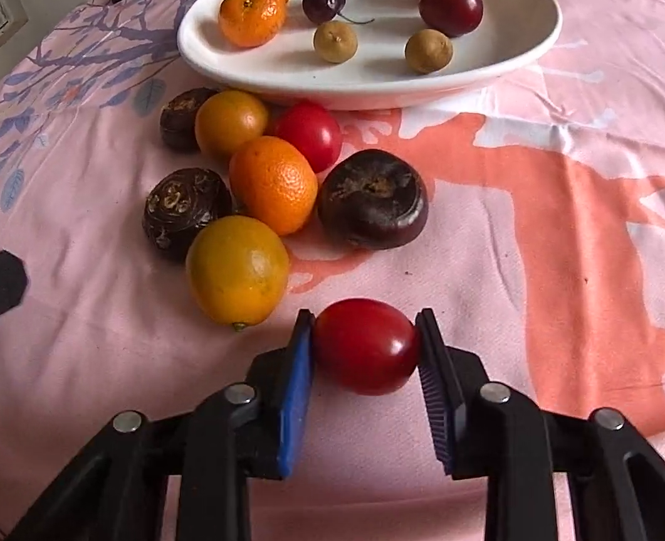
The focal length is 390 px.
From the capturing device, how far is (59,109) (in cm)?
24.9

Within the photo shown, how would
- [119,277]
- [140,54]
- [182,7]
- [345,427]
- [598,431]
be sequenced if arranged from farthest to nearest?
[182,7]
[140,54]
[119,277]
[345,427]
[598,431]

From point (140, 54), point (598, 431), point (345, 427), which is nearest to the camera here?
point (598, 431)

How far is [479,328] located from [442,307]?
15 mm

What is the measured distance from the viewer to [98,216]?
0.18 meters

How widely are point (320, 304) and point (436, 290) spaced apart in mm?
42

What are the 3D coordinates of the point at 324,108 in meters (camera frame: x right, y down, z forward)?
(-0.005, -0.072, 0.162)

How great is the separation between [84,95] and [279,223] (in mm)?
252

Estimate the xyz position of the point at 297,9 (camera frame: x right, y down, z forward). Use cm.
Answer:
(-3.1, -19.3, 24.1)

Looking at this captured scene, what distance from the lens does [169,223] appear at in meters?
0.14

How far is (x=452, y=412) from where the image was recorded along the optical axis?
0.247ft

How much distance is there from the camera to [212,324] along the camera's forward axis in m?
0.14

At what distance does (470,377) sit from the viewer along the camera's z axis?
0.285ft

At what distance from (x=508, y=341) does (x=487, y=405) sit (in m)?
0.06

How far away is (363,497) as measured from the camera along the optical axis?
4.15 inches

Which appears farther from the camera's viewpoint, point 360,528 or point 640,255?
point 640,255

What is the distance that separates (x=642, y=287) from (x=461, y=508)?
108 mm

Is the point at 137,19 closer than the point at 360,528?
No

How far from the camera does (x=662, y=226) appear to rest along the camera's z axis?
0.412 feet

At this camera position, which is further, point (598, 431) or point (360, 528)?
point (360, 528)

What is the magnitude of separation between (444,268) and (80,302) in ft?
0.53

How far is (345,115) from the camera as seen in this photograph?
0.18 m

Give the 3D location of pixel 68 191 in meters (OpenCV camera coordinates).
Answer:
(-0.164, -0.042, 0.194)
